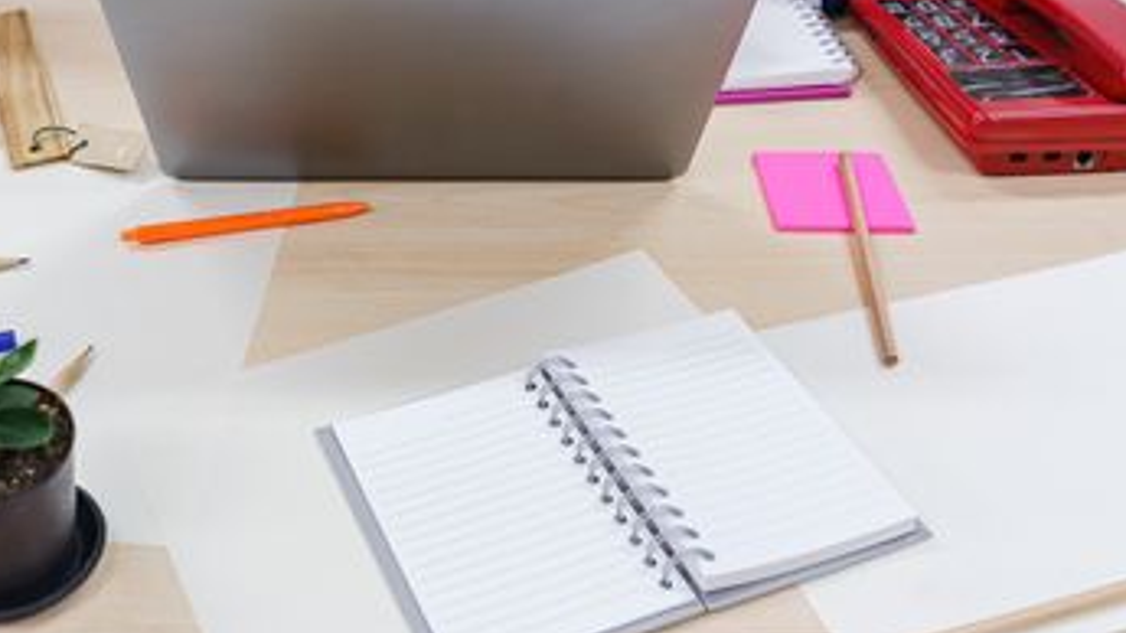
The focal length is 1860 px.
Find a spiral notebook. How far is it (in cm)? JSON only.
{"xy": [608, 497], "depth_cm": 81.4}
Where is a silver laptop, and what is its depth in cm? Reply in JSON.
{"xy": [422, 66], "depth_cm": 96.5}
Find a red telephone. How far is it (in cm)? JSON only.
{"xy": [1036, 70], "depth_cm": 107.7}
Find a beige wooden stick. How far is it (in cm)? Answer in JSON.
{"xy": [1036, 615], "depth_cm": 76.5}
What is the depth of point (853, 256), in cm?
97.9
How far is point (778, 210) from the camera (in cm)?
101.3
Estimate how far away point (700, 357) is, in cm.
89.3
